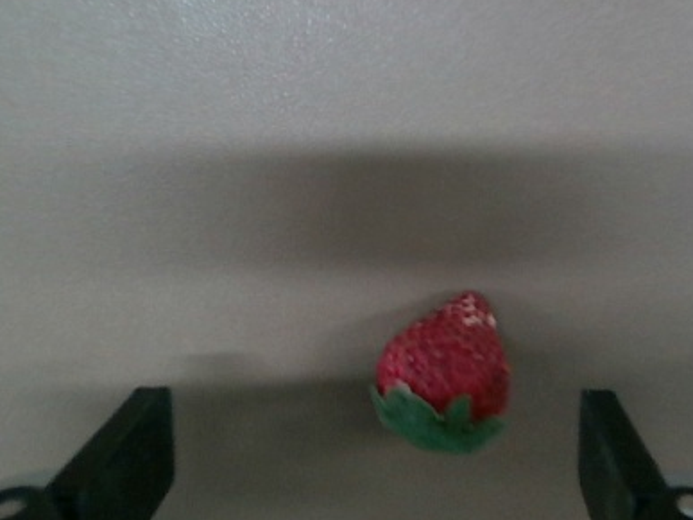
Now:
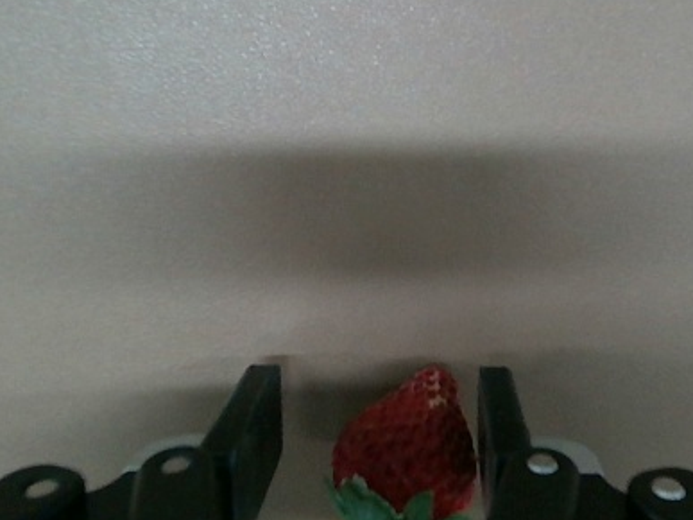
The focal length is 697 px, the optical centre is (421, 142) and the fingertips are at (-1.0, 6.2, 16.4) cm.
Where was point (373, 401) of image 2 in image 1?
[413, 323]
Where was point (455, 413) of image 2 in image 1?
[489, 332]
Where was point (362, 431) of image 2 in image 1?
[403, 347]
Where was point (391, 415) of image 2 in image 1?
[430, 332]
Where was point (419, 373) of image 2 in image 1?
[455, 298]
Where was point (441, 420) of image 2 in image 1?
[477, 336]
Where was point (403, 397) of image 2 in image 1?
[441, 317]
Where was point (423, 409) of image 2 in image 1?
[460, 327]
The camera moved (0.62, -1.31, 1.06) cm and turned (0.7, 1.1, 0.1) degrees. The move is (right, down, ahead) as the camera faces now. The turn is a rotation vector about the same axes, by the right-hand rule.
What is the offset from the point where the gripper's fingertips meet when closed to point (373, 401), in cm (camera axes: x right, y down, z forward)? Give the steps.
Match in image 1: (413, 323)
Lens distortion: small
Without the rotation = (413, 323) rotated by (-0.7, -1.1, -0.1) degrees = (400, 332)
Disparity in y = 332 − 401 = -69 px
Pixels from centre = 332 − 142 = 190 px
Depth = (focal length × move down − pixels from centre × move ahead) ÷ disparity = (697 × (-1.31) − 190 × 1.06) ÷ (-69) = (-913.07 − 201.4) ÷ (-69) = -1114.47 ÷ (-69) = 16.2 cm
Right of the camera = (x − centre x) × depth ÷ focal length = (373 − 421) × 16.2 ÷ 697 = -1.1 cm
Down from the camera = (y − centre y) × depth ÷ focal length = (401 − 142) × 16.2 ÷ 697 = 6.0 cm
From the fingertips = (right, down, depth) − fingertips = (-1.1, 6.0, 16.2) − (-1.0, 6.2, 16.4) = (-0.1, -0.2, -0.2) cm
Between the fingers? yes
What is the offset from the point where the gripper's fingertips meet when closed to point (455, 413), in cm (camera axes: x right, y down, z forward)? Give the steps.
Match in image 1: (489, 332)
Lens distortion: small
Without the rotation = (489, 332) rotated by (-0.7, -1.1, -0.1) degrees = (476, 341)
Disparity in y = 341 − 413 = -72 px
Pixels from centre = 341 − 142 = 199 px
Depth = (focal length × move down − pixels from centre × move ahead) ÷ disparity = (697 × (-1.31) − 199 × 1.06) ÷ (-72) = (-913.07 − 210.94) ÷ (-72) = -1124.01 ÷ (-72) = 15.6 cm
Right of the camera = (x − centre x) × depth ÷ focal length = (455 − 421) × 15.6 ÷ 697 = 0.8 cm
Down from the camera = (y − centre y) × depth ÷ focal length = (413 − 142) × 15.6 ÷ 697 = 6.1 cm
From the fingertips = (right, down, depth) − fingertips = (0.8, 6.1, 15.6) − (-1.0, 6.2, 16.4) = (1.8, -0.1, -0.8) cm
Between the fingers? yes
